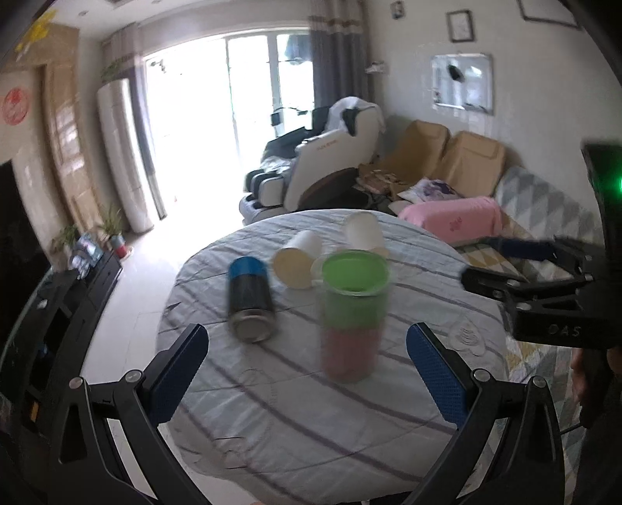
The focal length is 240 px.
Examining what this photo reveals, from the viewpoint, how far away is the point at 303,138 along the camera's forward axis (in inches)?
81.55

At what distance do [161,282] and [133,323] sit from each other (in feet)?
1.268

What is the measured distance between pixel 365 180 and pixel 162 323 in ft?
5.919

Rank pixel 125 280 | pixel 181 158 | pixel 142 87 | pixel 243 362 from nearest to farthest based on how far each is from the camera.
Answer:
1. pixel 243 362
2. pixel 125 280
3. pixel 142 87
4. pixel 181 158

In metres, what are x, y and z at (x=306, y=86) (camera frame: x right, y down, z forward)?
(0.008, -1.987, 2.295)

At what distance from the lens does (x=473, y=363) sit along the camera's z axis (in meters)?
0.221

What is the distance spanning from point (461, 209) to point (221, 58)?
9.631ft

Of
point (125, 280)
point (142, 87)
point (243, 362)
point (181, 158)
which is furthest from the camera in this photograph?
point (181, 158)

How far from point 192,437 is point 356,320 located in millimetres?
213

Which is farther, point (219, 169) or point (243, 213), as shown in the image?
point (219, 169)

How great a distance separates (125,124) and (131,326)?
1898 mm

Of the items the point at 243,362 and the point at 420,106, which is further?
the point at 420,106

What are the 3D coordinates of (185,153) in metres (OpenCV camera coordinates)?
(-1.544, -1.319, 2.602)

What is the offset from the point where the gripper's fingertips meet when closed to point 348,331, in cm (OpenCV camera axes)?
(3.6, 2.9, 6.2)

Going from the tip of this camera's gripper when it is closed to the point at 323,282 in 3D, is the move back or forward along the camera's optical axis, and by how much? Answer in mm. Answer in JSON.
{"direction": "forward", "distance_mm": 57}

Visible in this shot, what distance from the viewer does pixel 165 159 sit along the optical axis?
243.8 cm

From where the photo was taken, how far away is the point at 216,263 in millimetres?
429

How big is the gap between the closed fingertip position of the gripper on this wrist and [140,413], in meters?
0.098

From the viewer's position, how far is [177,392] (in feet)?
0.233

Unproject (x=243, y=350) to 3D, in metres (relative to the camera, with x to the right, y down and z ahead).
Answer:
(-0.078, 0.118, 0.277)

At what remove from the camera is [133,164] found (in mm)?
1821

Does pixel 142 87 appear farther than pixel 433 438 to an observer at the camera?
Yes

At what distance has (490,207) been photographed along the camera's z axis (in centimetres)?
91.2

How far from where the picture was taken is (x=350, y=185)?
6.604ft

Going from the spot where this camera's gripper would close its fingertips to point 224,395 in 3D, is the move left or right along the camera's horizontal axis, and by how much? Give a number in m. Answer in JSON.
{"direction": "left", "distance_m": 0.090}

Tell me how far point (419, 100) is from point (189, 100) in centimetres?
259.9

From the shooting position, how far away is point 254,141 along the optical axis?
8.433 feet
